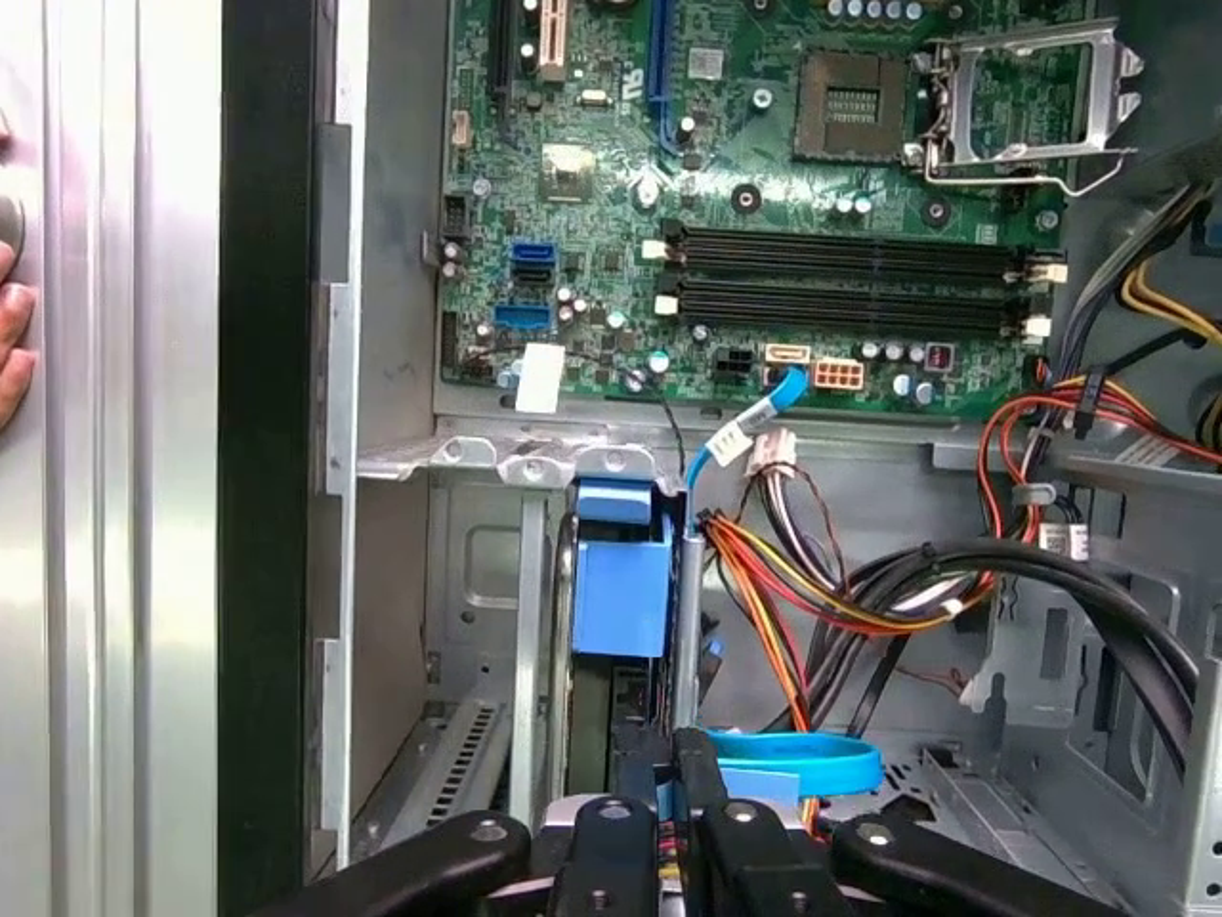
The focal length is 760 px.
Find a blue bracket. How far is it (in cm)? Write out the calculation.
Location: (621, 602)
Edges: (621, 655), (626, 481)
Size in the image = √((626 − 621)² + (655 − 481)²) = 174 px
Actual size ≈ 4.0 cm
Depth = focal length × actual size ÷ size in the image = 760 × 4.0 ÷ 174 = 17.5 cm
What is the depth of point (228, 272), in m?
0.151
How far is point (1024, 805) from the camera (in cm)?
29.6
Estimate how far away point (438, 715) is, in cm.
32.0
